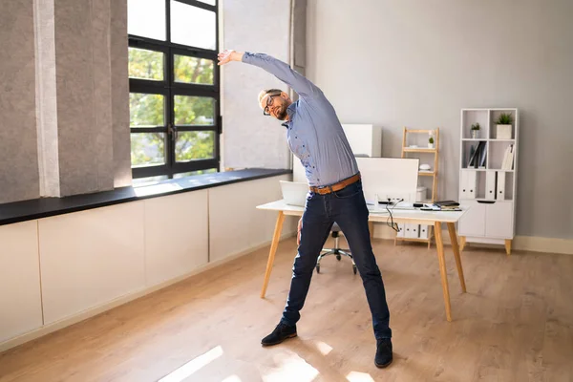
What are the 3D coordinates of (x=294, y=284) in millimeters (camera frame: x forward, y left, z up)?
(4109, -53, -606)

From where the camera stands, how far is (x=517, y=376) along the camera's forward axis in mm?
3578

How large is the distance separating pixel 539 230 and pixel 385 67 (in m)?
2.60

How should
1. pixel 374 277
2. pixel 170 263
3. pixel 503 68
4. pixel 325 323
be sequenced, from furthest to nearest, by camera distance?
1. pixel 503 68
2. pixel 170 263
3. pixel 325 323
4. pixel 374 277

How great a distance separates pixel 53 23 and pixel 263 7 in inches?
135

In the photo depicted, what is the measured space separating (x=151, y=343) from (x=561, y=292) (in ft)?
11.3

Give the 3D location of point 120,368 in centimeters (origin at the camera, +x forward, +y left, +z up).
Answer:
(370, 97, -104)

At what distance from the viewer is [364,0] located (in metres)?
7.69

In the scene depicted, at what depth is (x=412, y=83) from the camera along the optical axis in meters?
7.51

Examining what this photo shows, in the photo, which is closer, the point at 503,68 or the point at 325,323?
the point at 325,323

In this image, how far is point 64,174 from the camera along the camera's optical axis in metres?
4.85

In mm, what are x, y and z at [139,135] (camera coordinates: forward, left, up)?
(6375, 1481, 564)

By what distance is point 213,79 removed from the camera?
24.9ft

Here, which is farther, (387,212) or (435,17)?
(435,17)

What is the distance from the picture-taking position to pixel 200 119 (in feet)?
24.1

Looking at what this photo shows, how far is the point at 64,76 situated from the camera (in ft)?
15.7

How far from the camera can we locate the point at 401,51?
7.54 metres

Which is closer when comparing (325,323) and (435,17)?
(325,323)

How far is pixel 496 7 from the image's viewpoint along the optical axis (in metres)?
7.05

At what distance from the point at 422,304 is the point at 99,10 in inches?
137

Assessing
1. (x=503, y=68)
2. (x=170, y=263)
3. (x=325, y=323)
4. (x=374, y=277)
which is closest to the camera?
(x=374, y=277)

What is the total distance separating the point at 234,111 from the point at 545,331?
15.0ft

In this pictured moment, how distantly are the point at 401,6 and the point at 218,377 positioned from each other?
5403mm
